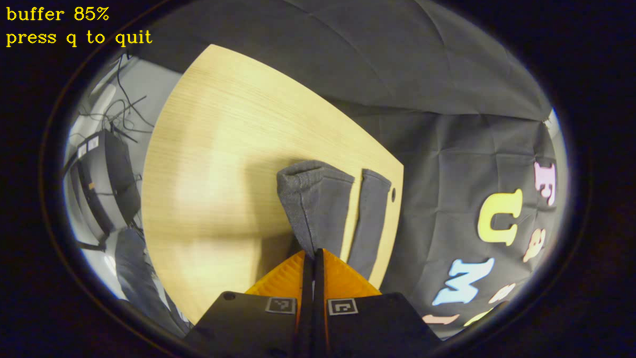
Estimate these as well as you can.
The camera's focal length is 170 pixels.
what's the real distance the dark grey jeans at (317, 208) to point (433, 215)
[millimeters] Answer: Approx. 851 mm.
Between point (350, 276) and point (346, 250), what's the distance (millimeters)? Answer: Approx. 292 mm.
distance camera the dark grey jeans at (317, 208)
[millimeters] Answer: Approx. 253 mm.
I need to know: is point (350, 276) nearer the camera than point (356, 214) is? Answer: Yes.
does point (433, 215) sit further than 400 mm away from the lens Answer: Yes.
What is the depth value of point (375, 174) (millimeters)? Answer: Approx. 438 mm.
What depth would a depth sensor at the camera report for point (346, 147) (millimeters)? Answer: Approx. 347 mm.
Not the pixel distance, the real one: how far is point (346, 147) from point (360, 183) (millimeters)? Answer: Approx. 107 mm.
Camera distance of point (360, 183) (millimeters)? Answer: Approx. 394 mm.
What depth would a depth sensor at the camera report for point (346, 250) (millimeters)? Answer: Approx. 359 mm.
